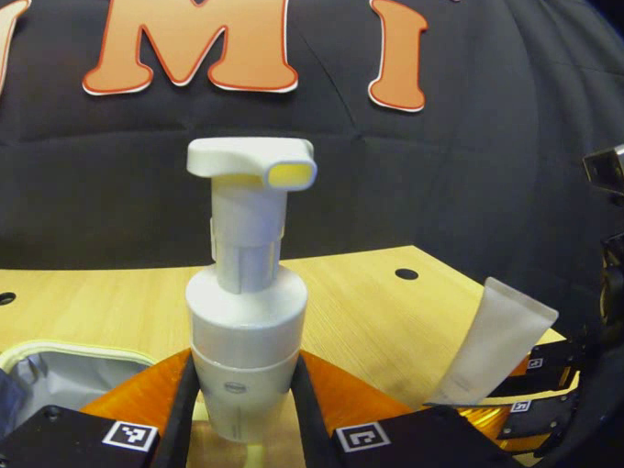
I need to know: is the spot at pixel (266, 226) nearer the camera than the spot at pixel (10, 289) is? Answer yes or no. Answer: Yes
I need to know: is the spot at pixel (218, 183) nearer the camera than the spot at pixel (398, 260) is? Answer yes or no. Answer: Yes
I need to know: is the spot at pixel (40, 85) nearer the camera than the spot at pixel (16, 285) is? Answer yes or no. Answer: Yes
